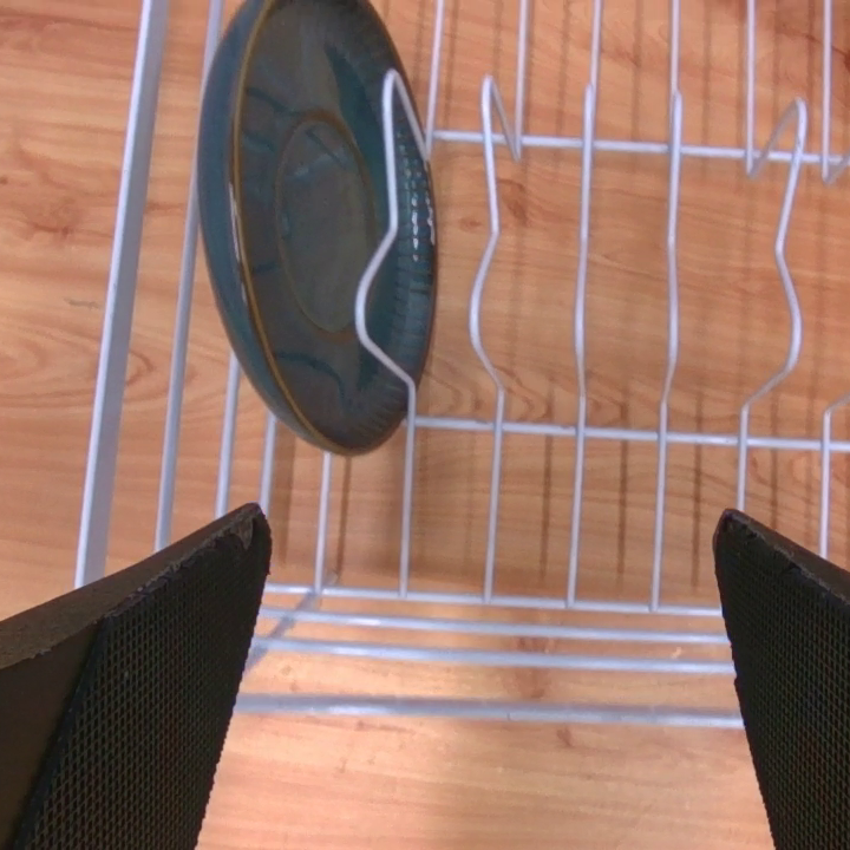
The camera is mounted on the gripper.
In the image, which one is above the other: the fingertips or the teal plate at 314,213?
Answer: the teal plate at 314,213
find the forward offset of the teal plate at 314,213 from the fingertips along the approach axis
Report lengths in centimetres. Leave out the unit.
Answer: 10.6
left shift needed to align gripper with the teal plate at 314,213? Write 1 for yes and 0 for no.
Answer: 1
